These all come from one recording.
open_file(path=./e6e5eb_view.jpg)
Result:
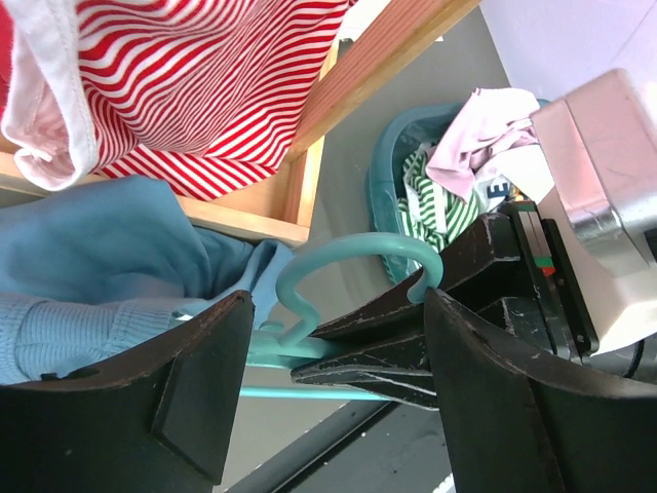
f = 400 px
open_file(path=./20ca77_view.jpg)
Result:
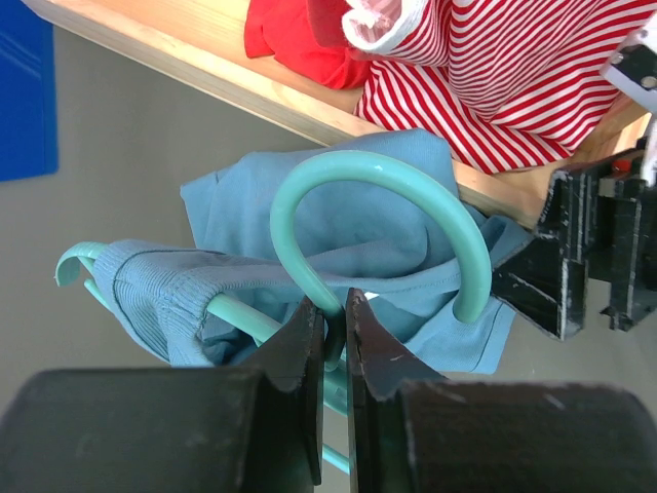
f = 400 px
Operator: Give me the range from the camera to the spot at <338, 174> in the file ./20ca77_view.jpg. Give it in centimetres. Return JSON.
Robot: {"result_cm": 8.7}
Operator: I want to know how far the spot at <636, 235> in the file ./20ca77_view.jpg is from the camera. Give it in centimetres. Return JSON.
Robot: {"result_cm": 19.6}
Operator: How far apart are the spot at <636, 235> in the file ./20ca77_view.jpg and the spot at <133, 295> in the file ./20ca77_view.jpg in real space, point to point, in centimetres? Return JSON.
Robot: {"result_cm": 23.1}
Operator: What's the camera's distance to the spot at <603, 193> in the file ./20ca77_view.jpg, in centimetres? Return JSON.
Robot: {"result_cm": 19.8}
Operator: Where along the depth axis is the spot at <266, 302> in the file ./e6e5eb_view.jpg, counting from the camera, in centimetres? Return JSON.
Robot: {"result_cm": 39.4}
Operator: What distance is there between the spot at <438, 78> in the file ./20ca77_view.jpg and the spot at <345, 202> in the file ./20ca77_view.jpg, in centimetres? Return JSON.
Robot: {"result_cm": 12.1}
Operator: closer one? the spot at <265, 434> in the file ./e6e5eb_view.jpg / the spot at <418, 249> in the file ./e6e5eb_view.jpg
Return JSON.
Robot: {"result": "spot at <418, 249> in the file ./e6e5eb_view.jpg"}
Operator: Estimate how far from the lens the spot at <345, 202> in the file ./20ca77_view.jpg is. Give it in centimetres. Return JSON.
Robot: {"result_cm": 32.5}
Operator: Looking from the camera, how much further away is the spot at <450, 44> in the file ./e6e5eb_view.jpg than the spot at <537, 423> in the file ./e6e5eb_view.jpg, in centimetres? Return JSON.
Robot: {"result_cm": 53.4}
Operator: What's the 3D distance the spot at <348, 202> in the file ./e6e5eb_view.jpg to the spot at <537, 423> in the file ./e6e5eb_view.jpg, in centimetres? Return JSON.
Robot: {"result_cm": 42.7}
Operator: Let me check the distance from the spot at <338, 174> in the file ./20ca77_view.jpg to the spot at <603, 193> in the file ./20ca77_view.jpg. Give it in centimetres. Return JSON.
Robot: {"result_cm": 17.4}
